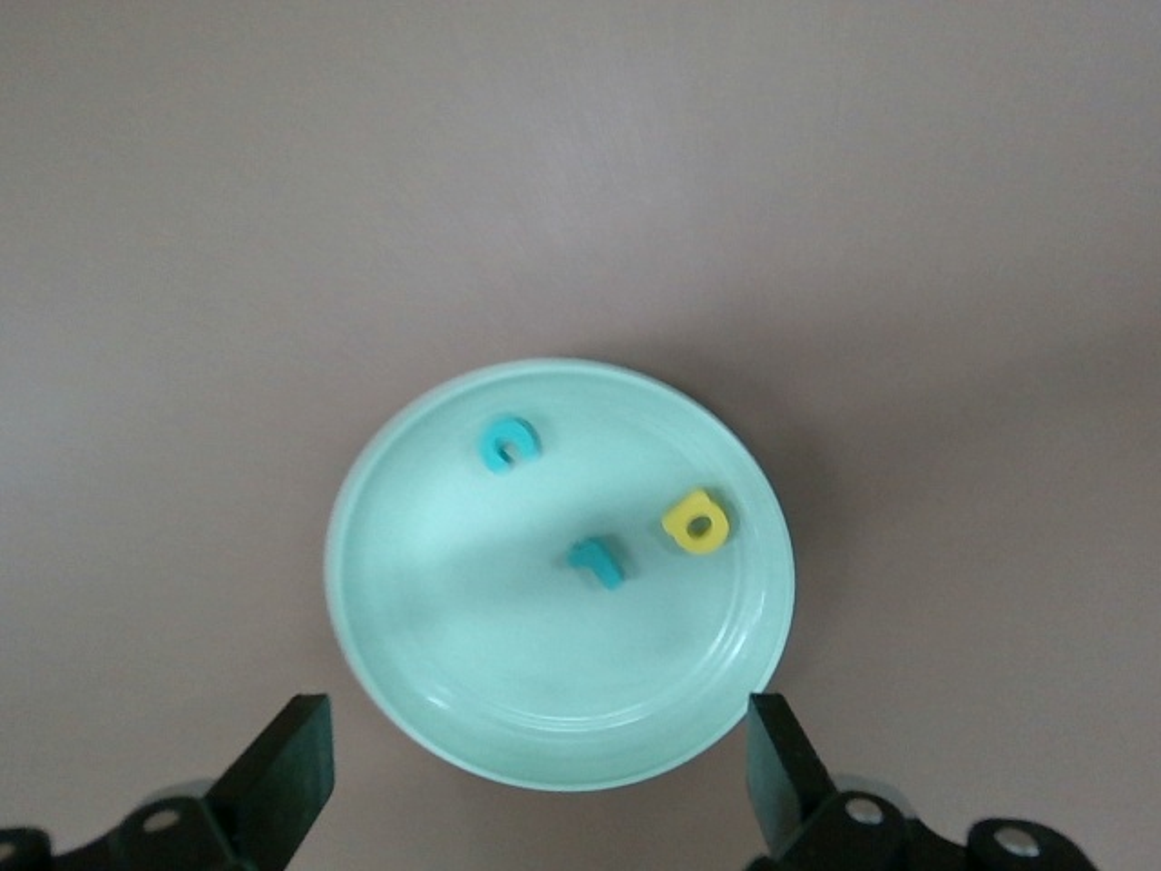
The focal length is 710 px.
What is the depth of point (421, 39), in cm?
27.9
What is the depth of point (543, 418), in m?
0.305
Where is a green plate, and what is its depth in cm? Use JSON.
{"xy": [546, 679], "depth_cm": 33.4}
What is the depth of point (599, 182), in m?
0.289
